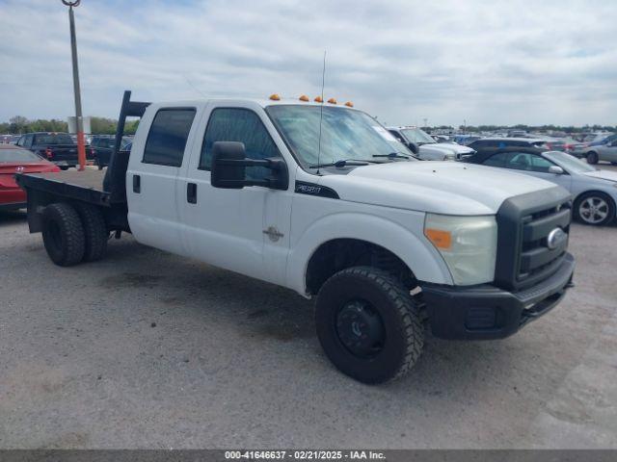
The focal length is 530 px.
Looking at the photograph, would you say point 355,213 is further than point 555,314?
No

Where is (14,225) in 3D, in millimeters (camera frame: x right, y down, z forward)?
(-5316, -96, 9648)

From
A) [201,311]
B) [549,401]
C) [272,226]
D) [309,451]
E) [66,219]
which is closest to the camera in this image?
[309,451]

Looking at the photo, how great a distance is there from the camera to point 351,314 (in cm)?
368

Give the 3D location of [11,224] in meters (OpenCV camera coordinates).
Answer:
(-5.44, -0.11, 9.74)

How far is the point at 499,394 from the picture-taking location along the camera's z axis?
12.1 ft

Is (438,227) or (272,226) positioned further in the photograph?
(272,226)

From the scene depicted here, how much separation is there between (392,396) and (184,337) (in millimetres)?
1889

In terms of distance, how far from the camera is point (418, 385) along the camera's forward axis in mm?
3797

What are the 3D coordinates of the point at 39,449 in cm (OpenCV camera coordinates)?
(-152, 124, 300)

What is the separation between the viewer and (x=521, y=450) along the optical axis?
120 inches

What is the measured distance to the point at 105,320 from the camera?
4.87 m

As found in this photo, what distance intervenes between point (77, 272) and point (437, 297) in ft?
15.6

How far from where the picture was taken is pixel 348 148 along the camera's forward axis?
4.47 m

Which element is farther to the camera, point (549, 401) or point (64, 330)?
point (64, 330)

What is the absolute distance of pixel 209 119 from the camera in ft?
15.7

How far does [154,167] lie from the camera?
522 centimetres

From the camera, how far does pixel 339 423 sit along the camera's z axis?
330cm

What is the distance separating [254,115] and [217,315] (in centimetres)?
193

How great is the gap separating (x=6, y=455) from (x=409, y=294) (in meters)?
2.54

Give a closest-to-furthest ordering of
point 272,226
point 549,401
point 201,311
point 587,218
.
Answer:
point 549,401 → point 272,226 → point 201,311 → point 587,218

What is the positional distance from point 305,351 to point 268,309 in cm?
103

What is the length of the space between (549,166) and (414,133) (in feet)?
23.2
